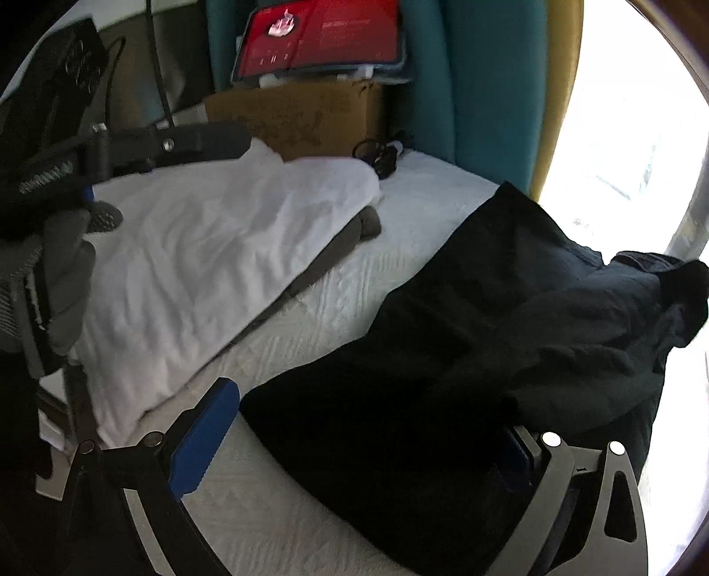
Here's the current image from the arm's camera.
When you look at this photo, can you tell me which of the two, the surface at <313, 357> or the surface at <195, 201>, is positioned farther away from the camera that took it?
the surface at <195, 201>
When you look at this photo, can you tell me which of the two, the surface at <550, 178> or the surface at <359, 261>, is positioned farther away from the camera that took it?
the surface at <550, 178>
When you look at this photo, can you tell me which of the two, the surface at <222, 491> or the surface at <318, 286>, is positioned farther away from the camera that took it?
the surface at <318, 286>
Compute the depth of the surface at <213, 273> in camera coordinates. [cm]
20.7 centimeters
Report the point-to-point distance between the surface at <359, 261> and the surface at <318, 286>. [cm]
4.6 centimeters
